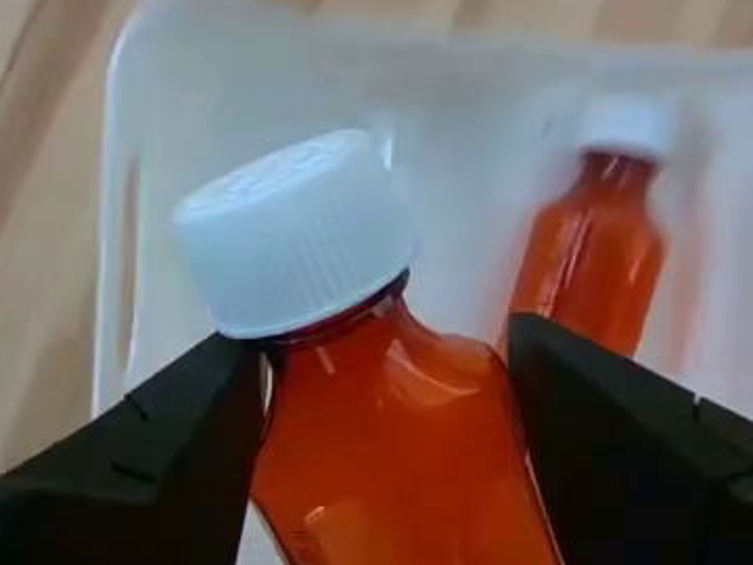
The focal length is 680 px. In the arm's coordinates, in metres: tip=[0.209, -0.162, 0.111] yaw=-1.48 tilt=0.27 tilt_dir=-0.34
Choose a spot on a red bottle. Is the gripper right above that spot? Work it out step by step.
Red bottle: pixel (392, 434)
Where the gripper would land: (392, 337)
Offset right in the picture ≈ -0.004 m
Offset up in the picture ≈ -0.007 m
Picture right, in the arm's axes = (cos(yaw), sin(yaw)) = (cos(-1.48), sin(-1.48)) = (0.091, -0.996)
Picture up, in the arm's axes = (-sin(yaw), cos(yaw)) = (0.996, 0.091)
Move = offset right · picture right + offset up · picture up = -0.004 · (0.091, -0.996) + (-0.007) · (0.996, 0.091) = (-0.007, 0.003) m
Target = tip + move = (0.209, -0.162) + (-0.007, 0.003) = (0.202, -0.159) m
Length of the move = √((-0.007)² + 0.003²) = 0.008 m
Lined up (within 0.02 m)? 0.008 < 0.02, so yes
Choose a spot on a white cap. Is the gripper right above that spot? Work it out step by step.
White cap: pixel (293, 233)
Where the gripper would land: (392, 337)
Offset right in the picture ≈ -0.016 m
Offset up in the picture ≈ 0.020 m
Picture right, in the arm's axes = (cos(yaw), sin(yaw)) = (cos(-1.48), sin(-1.48)) = (0.091, -0.996)
Picture up, in the arm's axes = (-sin(yaw), cos(yaw)) = (0.996, 0.091)
Move = offset right · picture right + offset up · picture up = -0.016 · (0.091, -0.996) + 0.020 · (0.996, 0.091) = (0.018, 0.018) m
Target = tip + move = (0.209, -0.162) + (0.018, 0.018) = (0.227, -0.144) m
Length of the move = √(0.018² + 0.018²) = 0.025 m
Lined up (within 0.02 m)? 0.025 ≥ 0.02, so no
